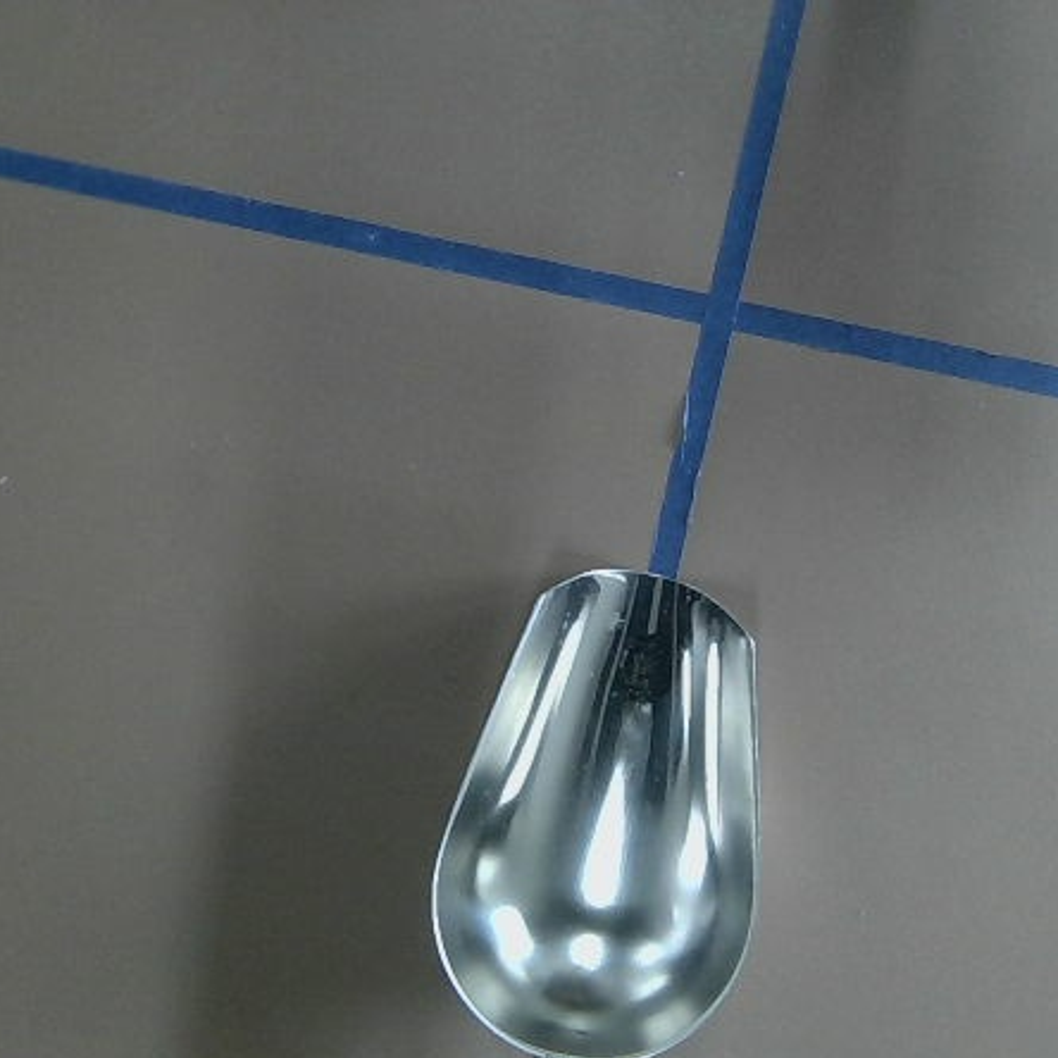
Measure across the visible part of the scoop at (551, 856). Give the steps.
Actual size ≈ 9.9 cm
Edges: (439, 856), (756, 856)
Size in the image = 756 - 439 = 317 px
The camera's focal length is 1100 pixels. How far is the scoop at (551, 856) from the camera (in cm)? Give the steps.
Distance from the camera = focal length · actual size / size in the image = 1100 · 9.9 / 317 = 34.4 cm
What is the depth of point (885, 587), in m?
0.368
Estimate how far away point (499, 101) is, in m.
0.366
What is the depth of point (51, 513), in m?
0.372
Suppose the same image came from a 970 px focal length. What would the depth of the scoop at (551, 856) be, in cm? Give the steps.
Distance from the camera = focal length · actual size / size in the image = 970 · 9.9 / 317 = 30.3 cm
